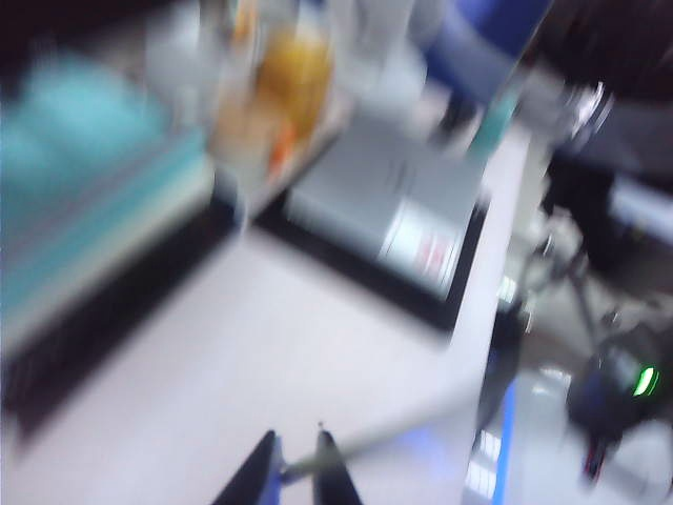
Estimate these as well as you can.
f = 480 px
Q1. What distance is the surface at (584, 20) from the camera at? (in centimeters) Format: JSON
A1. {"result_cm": 257.7}

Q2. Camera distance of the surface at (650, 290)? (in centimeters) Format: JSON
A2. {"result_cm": 136.4}

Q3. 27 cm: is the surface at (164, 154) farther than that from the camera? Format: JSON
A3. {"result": true}

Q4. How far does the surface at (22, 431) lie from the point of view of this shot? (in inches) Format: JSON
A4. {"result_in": 13.1}

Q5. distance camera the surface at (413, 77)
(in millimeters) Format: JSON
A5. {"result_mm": 869}

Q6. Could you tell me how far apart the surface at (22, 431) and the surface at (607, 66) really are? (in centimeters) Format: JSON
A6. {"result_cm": 279.2}

